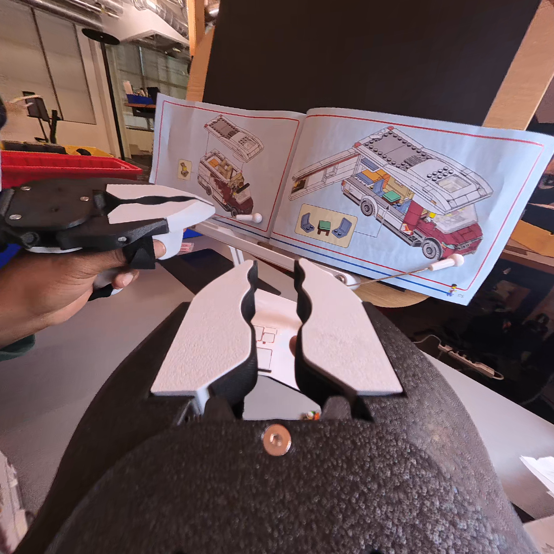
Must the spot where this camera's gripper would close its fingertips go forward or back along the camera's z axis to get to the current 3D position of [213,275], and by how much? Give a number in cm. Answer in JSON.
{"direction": "forward", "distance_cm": 34.4}

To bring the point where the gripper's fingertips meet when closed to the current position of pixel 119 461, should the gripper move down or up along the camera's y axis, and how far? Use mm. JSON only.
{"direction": "down", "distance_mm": 47}

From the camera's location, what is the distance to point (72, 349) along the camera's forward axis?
0.293 m

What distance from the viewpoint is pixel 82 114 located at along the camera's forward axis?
4.932 m

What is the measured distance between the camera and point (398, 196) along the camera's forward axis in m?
0.188

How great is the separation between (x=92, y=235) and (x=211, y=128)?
7.12 inches

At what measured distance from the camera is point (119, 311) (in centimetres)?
36.2

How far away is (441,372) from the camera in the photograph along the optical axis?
341 mm

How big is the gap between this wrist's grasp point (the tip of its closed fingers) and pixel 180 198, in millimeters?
139

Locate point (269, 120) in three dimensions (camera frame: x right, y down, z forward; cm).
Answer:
(-0.7, -15.8, 23.5)

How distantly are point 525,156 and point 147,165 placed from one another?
564.0 cm

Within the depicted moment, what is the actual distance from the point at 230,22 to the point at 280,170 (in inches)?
7.04

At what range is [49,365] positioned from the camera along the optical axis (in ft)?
0.888

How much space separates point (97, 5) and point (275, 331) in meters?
7.058

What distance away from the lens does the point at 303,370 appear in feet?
0.235

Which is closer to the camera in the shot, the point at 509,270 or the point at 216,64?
the point at 216,64

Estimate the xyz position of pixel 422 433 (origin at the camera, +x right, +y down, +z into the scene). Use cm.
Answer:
(3.4, 3.6, 5.4)

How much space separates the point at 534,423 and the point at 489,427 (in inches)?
2.76

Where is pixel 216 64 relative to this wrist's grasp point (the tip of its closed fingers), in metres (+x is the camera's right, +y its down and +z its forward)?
(-0.068, -0.234, 0.121)

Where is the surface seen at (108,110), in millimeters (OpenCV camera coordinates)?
(-3525, -3501, 4875)

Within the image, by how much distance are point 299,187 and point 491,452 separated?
34.7 cm

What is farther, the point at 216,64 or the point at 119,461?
the point at 216,64

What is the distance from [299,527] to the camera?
0.039 m

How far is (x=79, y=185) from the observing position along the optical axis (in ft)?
0.643

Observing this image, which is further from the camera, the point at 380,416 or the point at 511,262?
the point at 511,262

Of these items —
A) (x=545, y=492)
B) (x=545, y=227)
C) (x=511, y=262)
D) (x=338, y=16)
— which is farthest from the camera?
(x=545, y=227)

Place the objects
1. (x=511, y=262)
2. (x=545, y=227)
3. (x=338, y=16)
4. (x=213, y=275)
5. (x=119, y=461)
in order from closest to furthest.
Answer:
(x=119, y=461) < (x=338, y=16) < (x=213, y=275) < (x=511, y=262) < (x=545, y=227)
